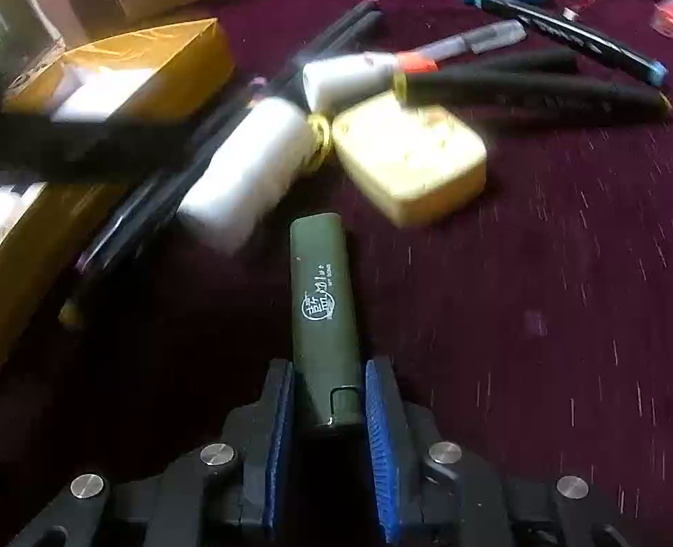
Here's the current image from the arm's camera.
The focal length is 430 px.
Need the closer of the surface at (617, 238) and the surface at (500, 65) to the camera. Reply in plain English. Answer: The surface at (617, 238), by the look of it.
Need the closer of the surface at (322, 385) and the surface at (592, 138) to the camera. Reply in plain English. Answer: The surface at (322, 385), by the look of it.
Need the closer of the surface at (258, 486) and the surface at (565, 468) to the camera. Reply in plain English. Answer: The surface at (258, 486), by the look of it.
